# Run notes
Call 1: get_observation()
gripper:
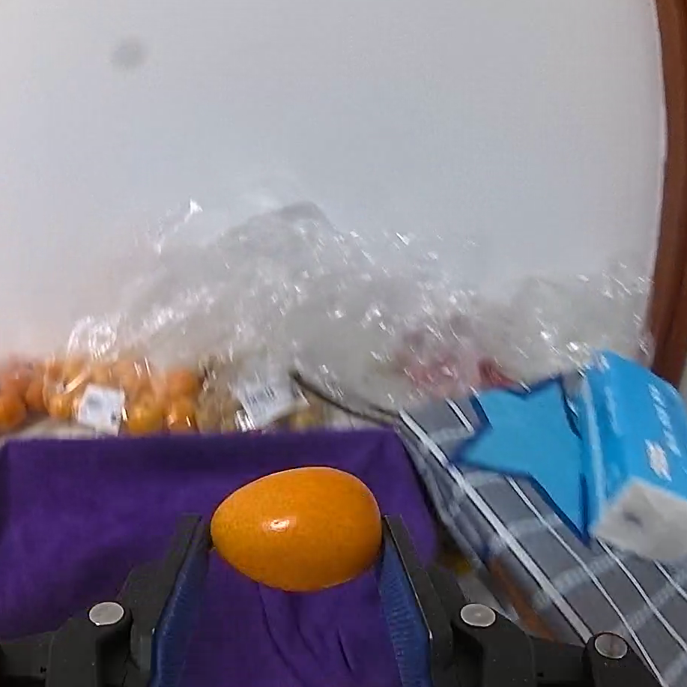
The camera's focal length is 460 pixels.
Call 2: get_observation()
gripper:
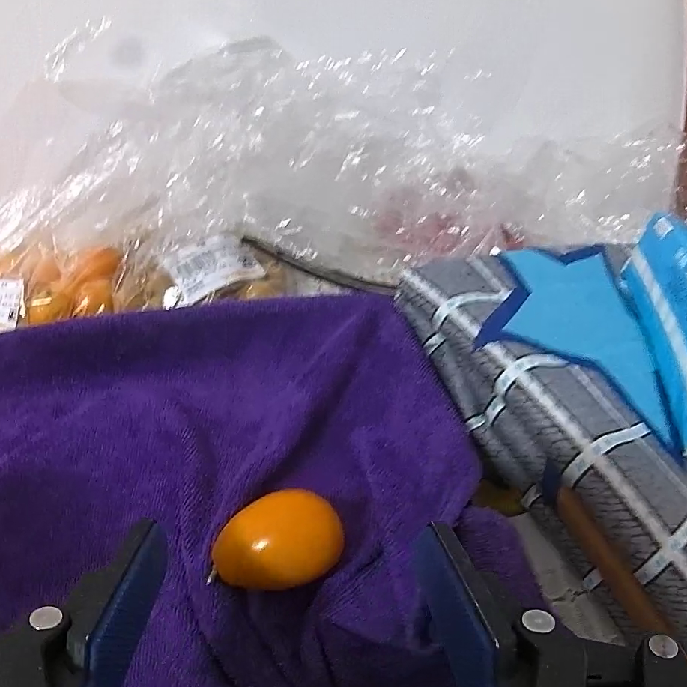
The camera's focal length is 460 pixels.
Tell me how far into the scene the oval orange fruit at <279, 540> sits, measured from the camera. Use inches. 5 inches
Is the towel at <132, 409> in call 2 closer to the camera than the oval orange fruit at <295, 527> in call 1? no
